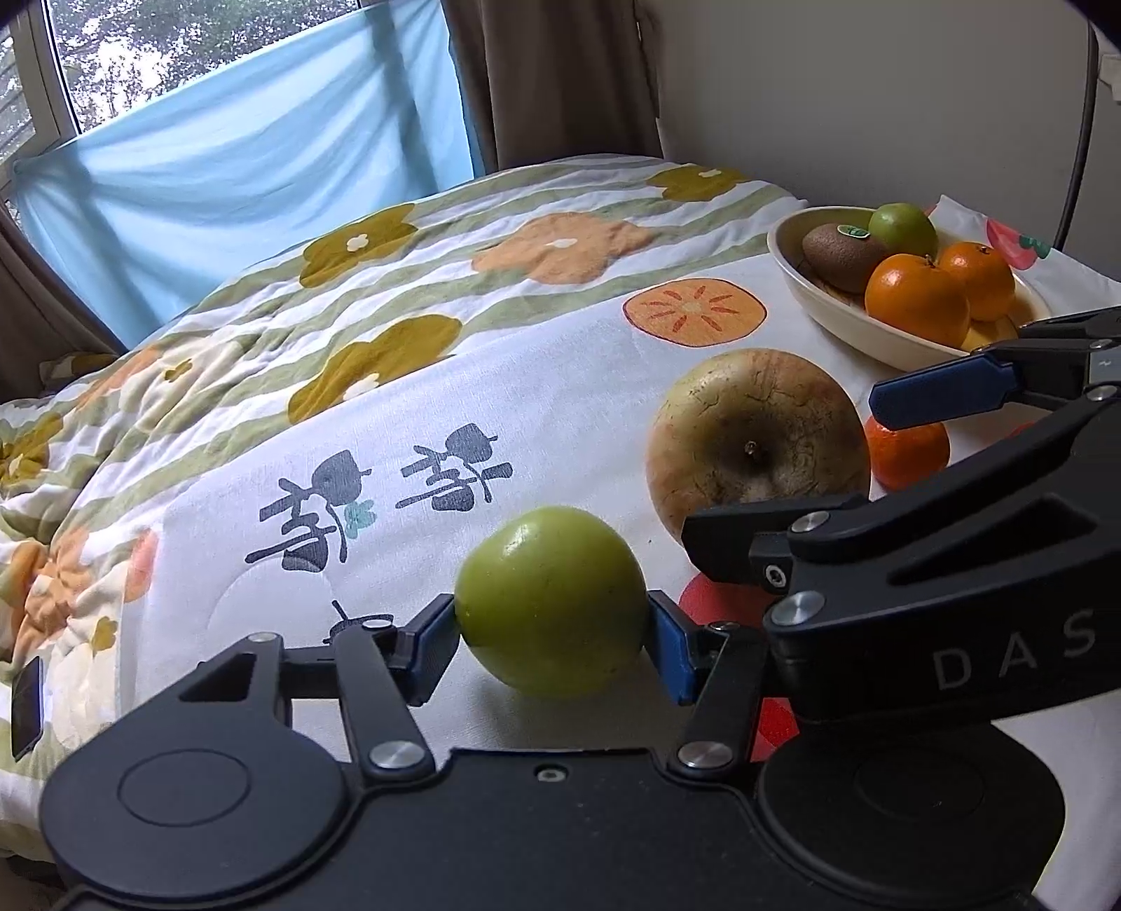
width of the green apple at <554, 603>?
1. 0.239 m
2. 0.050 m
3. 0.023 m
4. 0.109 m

2.

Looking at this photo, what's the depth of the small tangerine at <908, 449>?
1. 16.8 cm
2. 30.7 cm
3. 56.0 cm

1.

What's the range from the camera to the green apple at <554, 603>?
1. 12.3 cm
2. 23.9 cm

1.

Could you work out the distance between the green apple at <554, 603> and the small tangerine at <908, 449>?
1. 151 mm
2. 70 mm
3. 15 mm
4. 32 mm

1.

